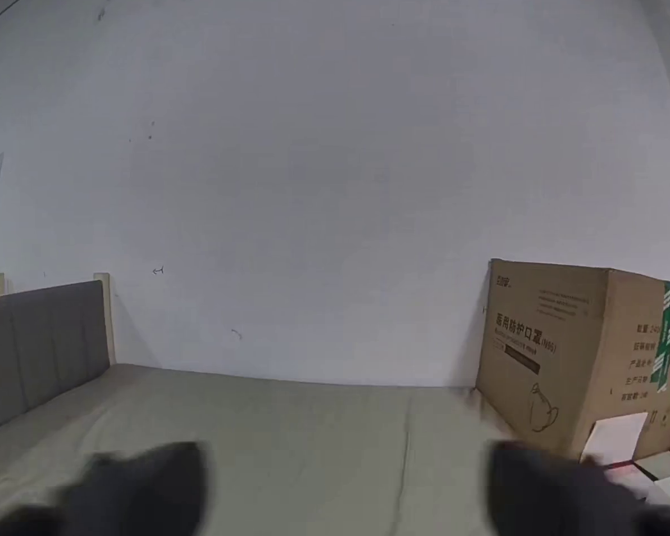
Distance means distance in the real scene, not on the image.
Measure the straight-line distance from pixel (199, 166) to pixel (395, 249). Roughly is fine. The vector from pixel (199, 166) to pixel (395, 249) has a length of 781 millimeters.
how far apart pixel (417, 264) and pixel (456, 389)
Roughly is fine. The vector from pixel (417, 264) to pixel (456, 389) has a length of 487 millimeters.
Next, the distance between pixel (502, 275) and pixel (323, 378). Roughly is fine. The straight-line distance between pixel (502, 275) and pixel (323, 378) is 735 millimeters.
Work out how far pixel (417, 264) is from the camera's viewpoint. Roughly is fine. Along the camera's viewing axis, pixel (417, 264) is 1092 millimeters out.
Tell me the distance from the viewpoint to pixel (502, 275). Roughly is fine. Pixel (502, 275) has a depth from the camera of 989 millimeters.
